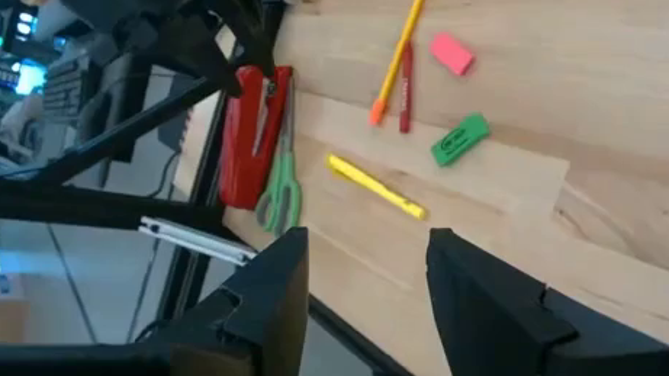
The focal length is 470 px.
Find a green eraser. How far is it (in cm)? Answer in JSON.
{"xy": [472, 131], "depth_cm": 37.0}
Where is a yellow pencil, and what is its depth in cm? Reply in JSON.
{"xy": [379, 109], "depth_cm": 44.8}
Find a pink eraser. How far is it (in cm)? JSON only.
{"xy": [446, 48], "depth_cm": 40.4}
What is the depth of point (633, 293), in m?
0.275
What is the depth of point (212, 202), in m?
0.644
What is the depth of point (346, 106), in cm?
49.6
